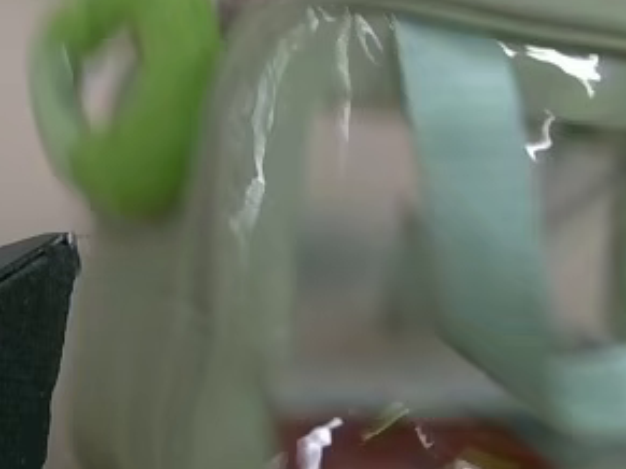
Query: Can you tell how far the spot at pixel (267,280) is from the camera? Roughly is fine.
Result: around 172 mm
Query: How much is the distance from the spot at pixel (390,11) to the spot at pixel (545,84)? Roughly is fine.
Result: around 55 mm
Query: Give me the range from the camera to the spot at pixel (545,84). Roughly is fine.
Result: around 215 mm
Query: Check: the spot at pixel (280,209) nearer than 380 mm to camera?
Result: yes
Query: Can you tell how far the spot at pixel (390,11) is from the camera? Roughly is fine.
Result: around 181 mm
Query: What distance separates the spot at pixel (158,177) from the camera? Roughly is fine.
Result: around 181 mm
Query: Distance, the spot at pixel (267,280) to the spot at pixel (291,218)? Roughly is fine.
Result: around 14 mm
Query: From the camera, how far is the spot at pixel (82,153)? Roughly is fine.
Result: around 189 mm
